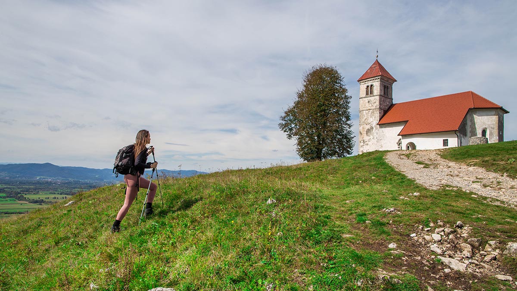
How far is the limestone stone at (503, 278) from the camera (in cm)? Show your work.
Opposite edges: (495, 276), (512, 278)
Actual size ≈ 25.8 cm
Size in pixels = √((512 - 495)² + (278 - 276)²) = 17 px
Focal length ≈ 280 px
Distance = focal length · actual size / size in pixels = 280 · 25.8 / 17 = 424.9 cm
